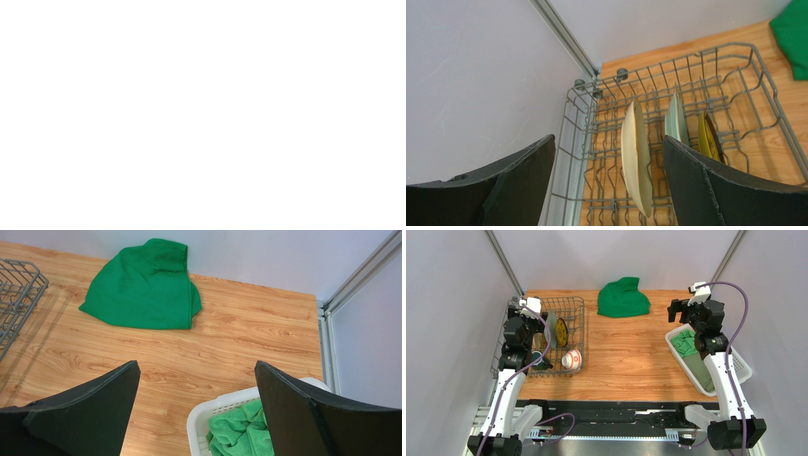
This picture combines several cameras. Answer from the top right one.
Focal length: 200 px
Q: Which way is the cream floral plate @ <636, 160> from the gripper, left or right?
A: right
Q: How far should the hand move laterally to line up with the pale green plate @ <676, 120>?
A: right: 9.0 cm
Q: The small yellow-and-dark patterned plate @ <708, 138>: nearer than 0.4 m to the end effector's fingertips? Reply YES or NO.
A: YES
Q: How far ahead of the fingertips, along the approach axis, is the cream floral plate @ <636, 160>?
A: roughly 5.1 cm
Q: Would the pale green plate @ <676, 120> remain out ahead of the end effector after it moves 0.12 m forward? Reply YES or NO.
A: NO
